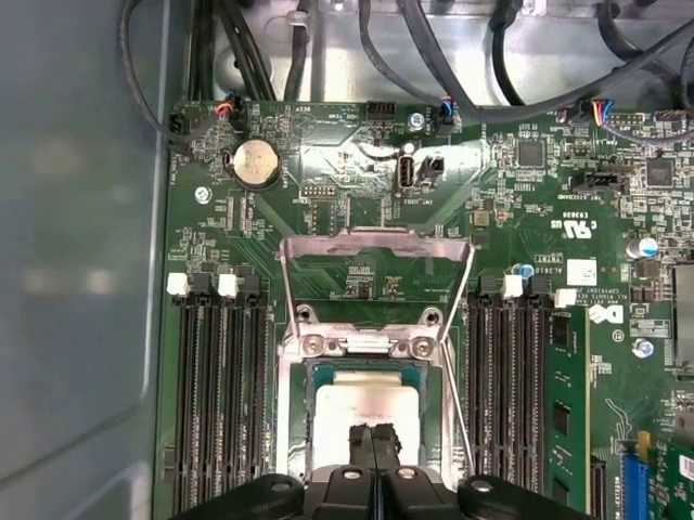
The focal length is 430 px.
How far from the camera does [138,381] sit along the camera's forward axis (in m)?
0.174

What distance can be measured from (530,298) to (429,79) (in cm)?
11.4

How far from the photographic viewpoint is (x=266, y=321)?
0.185 metres

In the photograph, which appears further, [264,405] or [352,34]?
[352,34]

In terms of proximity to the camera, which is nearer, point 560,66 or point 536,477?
point 536,477

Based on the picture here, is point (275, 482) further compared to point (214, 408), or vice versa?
point (214, 408)

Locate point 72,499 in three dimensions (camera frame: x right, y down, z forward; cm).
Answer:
(-8.6, 7.4, 13.4)

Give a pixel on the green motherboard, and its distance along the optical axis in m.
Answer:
(325, 163), 0.192 m

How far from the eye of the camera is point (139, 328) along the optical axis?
174mm

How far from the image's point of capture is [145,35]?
17.2 cm

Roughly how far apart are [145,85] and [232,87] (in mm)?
48

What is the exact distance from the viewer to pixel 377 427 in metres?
0.157

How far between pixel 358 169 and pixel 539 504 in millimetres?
143

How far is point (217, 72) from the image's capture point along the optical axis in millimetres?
212

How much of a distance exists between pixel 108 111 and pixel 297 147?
76 mm

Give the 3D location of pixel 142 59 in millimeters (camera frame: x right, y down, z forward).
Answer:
(-81, -83, 171)

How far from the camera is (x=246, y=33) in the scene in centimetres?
20.5

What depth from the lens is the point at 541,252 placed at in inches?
7.46
